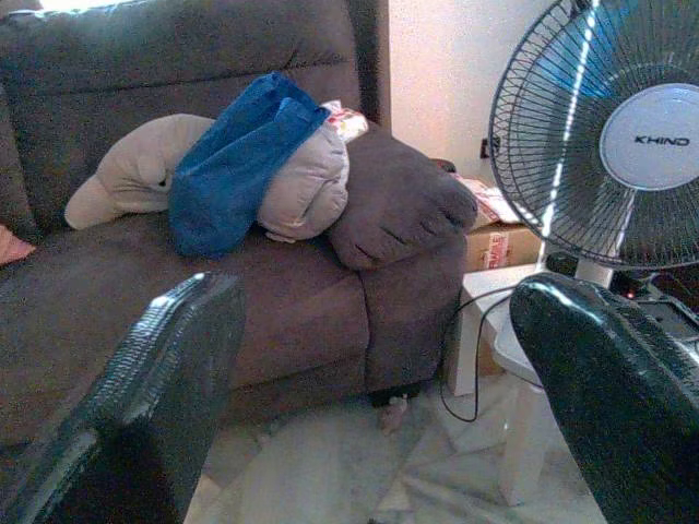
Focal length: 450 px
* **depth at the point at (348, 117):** 111.1 centimetres
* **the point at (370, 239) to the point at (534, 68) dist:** 38.9 centimetres
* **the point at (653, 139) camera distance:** 43.8 centimetres
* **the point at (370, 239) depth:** 80.3 centimetres
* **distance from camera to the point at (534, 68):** 51.6 centimetres
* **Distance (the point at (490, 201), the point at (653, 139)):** 60.4 centimetres
